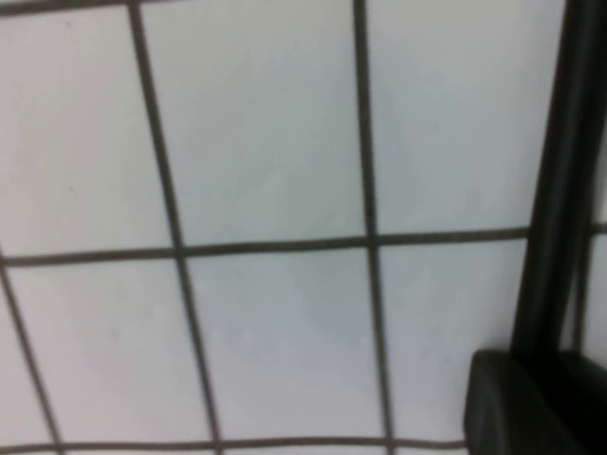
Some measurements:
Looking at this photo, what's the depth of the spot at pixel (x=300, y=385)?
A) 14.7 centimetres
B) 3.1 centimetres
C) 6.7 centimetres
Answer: A) 14.7 centimetres
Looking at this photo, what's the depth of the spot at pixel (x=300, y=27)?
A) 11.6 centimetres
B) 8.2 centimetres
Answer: A) 11.6 centimetres
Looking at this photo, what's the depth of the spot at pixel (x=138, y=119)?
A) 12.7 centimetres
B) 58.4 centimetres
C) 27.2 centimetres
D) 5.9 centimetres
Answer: A) 12.7 centimetres
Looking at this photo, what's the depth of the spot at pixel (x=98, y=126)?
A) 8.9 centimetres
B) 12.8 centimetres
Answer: B) 12.8 centimetres
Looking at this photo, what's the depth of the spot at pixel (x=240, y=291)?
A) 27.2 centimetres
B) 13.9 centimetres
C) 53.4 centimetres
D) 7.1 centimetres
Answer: B) 13.9 centimetres
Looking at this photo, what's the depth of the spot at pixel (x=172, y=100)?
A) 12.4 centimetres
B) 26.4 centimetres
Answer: A) 12.4 centimetres
